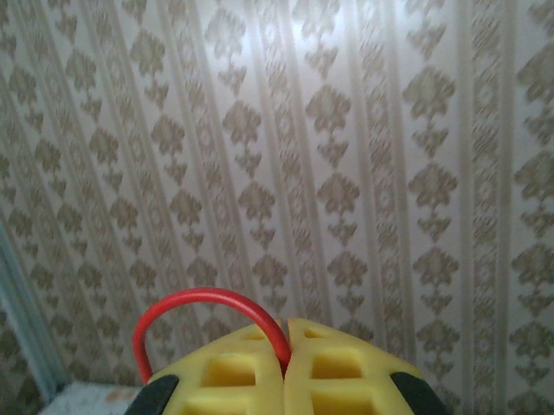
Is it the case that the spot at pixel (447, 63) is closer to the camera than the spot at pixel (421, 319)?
yes
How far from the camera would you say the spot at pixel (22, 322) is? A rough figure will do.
0.81 metres, roughly.
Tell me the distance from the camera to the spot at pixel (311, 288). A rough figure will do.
That's 0.61 metres.
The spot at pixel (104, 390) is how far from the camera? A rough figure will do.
About 0.81 metres from the camera.
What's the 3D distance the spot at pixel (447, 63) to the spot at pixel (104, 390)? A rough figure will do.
Approximately 0.98 metres.
